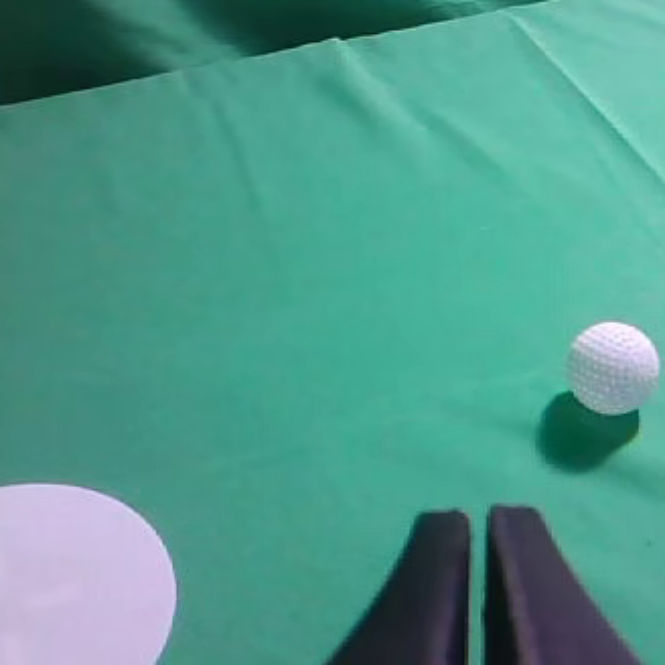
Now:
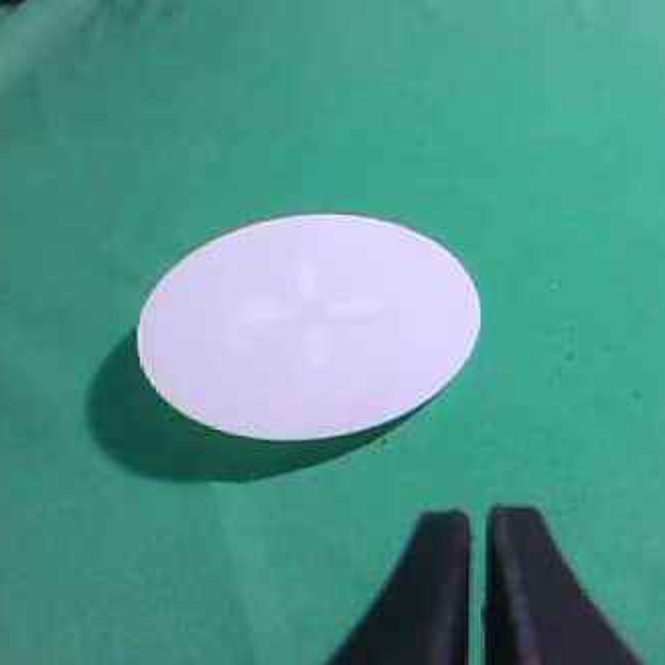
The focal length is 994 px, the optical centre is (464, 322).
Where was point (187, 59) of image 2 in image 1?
out of view
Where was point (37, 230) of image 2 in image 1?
out of view
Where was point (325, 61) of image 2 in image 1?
[3, 266]
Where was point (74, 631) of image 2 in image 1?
out of view
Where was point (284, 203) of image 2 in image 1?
out of view
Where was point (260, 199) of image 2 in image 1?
out of view
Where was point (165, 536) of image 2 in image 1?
out of view
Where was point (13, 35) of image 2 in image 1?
out of view
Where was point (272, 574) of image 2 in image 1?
out of view
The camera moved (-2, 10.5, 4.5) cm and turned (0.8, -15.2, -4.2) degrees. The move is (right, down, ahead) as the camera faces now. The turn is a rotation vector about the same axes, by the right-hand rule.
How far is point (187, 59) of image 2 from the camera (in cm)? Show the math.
Match in image 1: out of view, so can't triangulate
Estimated depth ≈ 56.5 cm
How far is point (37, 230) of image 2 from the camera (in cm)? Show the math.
Match in image 1: out of view, so can't triangulate
Estimated depth ≈ 44.3 cm
